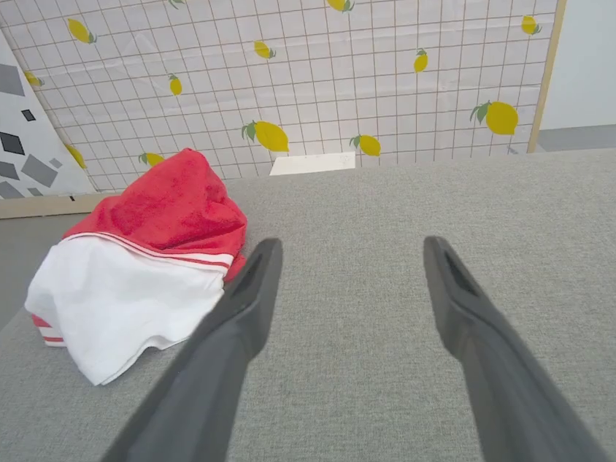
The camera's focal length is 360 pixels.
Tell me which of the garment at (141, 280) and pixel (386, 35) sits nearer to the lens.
Should be the garment at (141, 280).
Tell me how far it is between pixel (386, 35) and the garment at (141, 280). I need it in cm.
roughly 75.1 cm
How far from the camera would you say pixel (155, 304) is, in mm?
Looks like 274 mm.
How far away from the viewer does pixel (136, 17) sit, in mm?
803 mm, roughly.
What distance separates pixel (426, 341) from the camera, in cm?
It's about 22.7 cm away.
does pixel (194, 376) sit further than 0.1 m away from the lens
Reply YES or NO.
NO
